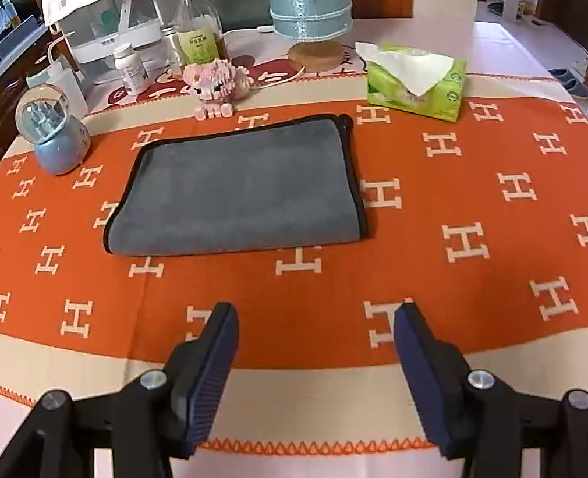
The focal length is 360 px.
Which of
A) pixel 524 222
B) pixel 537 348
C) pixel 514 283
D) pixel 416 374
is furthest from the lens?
pixel 524 222

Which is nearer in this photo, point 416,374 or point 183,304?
point 416,374

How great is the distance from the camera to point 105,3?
0.528m

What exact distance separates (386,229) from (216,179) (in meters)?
0.209

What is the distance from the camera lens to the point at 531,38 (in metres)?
1.926

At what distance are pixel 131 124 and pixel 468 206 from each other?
538 mm

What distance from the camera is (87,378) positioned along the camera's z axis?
0.314 metres

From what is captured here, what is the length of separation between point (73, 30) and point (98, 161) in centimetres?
35.1

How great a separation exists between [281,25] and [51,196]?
461mm

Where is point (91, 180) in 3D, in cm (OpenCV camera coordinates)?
(-31.6, -8.6, 48.4)

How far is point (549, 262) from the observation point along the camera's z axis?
0.309m

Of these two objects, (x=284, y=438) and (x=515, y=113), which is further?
(x=515, y=113)

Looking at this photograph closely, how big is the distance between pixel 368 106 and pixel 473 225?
23.8 cm

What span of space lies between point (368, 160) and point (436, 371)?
1.207 ft

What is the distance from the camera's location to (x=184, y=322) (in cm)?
33.8

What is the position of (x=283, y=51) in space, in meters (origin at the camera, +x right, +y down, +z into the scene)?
(-0.025, -0.357, 0.615)

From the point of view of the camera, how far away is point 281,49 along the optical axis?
0.621m

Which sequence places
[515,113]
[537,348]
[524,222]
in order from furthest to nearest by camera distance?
1. [515,113]
2. [524,222]
3. [537,348]

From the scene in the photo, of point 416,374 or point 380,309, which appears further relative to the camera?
point 380,309

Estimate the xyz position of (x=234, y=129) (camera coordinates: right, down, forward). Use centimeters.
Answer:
(-8.7, -15.6, 49.1)

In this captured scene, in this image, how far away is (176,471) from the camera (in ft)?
0.848

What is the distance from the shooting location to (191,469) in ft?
0.849

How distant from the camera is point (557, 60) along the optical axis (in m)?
1.740
